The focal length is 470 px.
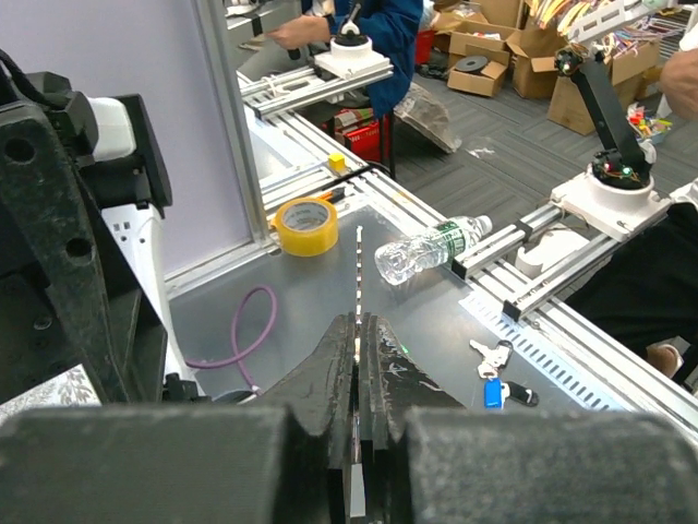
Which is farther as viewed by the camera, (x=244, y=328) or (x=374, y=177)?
(x=374, y=177)

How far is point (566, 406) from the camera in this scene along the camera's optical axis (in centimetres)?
58.5

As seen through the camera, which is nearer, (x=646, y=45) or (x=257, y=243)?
(x=257, y=243)

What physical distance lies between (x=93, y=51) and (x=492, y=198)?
75.22 inches

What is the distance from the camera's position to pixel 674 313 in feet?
2.663

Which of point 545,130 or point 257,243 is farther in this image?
point 545,130

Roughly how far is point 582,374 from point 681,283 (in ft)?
1.167

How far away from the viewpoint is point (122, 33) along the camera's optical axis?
1.845 feet

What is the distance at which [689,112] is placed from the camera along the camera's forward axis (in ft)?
1.776

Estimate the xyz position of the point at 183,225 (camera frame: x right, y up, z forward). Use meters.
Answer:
(-0.260, 0.058, 0.752)

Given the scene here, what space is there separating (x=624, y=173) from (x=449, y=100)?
7.674 ft

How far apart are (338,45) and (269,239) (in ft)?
2.259

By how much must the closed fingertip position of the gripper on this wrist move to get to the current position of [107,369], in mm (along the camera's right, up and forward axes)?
(-80, -13, 0)

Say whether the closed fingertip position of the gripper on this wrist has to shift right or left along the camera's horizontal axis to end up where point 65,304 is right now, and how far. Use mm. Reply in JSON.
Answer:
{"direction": "left", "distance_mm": 93}

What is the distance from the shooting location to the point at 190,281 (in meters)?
0.769

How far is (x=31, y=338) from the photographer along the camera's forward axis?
0.181m

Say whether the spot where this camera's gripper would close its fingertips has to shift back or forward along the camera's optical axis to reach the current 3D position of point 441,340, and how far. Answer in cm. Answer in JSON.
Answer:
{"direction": "forward", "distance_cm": 52.0}

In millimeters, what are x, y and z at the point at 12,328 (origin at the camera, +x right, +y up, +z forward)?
(-123, -24, 175)

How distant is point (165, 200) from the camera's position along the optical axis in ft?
1.735

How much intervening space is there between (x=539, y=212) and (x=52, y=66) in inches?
29.29

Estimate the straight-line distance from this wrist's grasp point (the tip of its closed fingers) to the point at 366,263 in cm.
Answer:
64.0

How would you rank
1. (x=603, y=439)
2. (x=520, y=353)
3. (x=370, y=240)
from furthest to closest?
(x=370, y=240), (x=520, y=353), (x=603, y=439)

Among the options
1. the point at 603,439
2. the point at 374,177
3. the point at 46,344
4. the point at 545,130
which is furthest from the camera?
the point at 545,130

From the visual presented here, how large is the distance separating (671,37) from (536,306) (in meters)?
3.051

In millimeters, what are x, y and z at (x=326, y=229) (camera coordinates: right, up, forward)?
(-36, 54, 787)

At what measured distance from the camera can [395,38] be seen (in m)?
1.335

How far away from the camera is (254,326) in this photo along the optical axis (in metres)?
0.704
